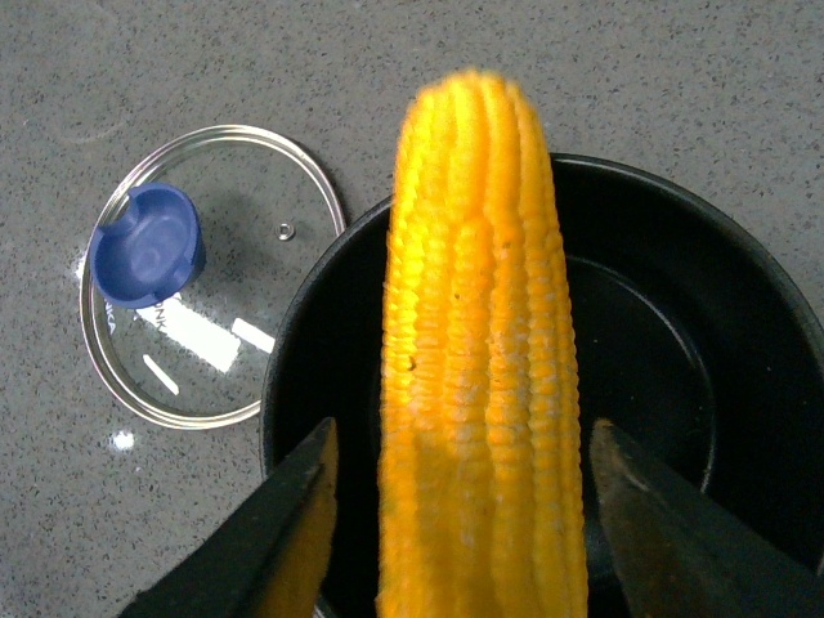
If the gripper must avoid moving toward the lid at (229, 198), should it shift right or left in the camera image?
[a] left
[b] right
b
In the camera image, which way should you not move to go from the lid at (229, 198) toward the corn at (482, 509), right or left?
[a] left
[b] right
a
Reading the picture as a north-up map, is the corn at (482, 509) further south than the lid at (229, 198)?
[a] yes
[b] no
a
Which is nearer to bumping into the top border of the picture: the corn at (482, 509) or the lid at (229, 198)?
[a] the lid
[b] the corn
a
